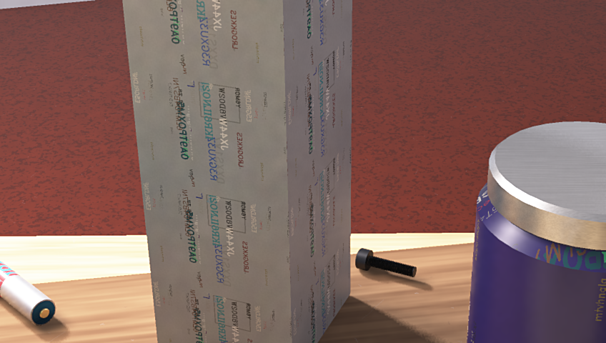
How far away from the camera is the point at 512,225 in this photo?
1.221 feet

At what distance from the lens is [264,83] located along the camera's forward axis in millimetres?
402

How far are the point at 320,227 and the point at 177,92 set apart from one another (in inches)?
3.72

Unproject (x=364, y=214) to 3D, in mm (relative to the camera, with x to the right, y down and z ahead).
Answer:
(140, 98, 2316)

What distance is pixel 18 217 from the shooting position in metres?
2.330

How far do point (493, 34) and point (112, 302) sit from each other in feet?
9.627

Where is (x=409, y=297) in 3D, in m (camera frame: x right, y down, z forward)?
(0.055, 0.064, 0.524)

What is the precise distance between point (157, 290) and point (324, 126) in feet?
0.364

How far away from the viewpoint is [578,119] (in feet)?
8.996

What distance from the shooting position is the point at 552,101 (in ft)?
9.356

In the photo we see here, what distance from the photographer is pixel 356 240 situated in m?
0.574

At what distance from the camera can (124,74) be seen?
3.074m

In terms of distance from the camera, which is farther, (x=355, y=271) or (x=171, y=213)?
(x=355, y=271)

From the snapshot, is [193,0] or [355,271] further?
[355,271]

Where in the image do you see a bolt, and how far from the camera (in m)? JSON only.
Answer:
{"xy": [370, 261], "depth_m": 0.541}

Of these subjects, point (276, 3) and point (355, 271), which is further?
point (355, 271)

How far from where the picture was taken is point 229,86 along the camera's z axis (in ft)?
1.343

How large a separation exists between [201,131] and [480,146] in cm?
223.9
